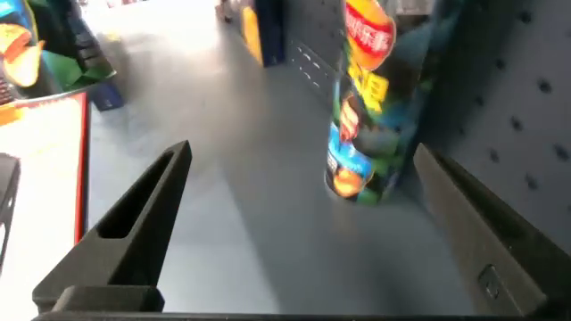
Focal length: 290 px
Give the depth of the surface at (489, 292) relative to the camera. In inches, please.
~3.1in
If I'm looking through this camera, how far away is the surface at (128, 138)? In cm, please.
~36.4cm
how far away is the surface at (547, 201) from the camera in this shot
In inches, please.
~6.9in
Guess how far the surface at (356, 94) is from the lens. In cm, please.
~20.5cm
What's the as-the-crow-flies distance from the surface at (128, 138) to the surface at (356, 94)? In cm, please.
~29.5cm
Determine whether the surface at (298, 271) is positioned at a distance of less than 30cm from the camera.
Yep
